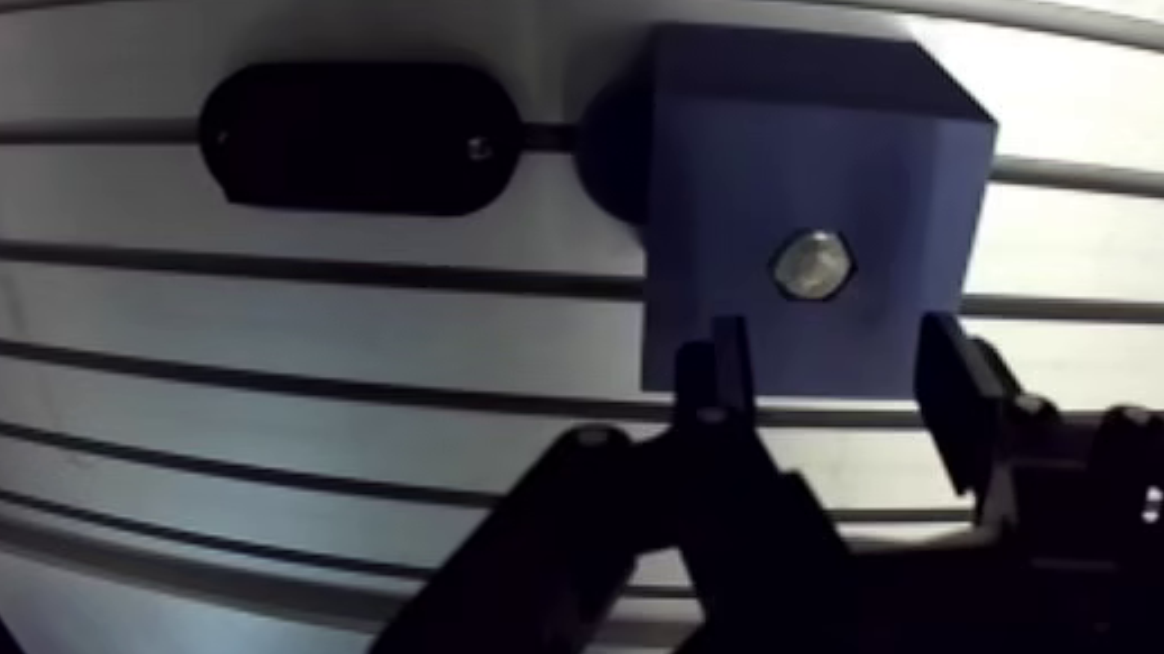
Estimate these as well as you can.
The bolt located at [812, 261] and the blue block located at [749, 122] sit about 3.6 centimetres from each other.
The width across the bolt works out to 1.8 centimetres.
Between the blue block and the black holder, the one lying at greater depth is the black holder.
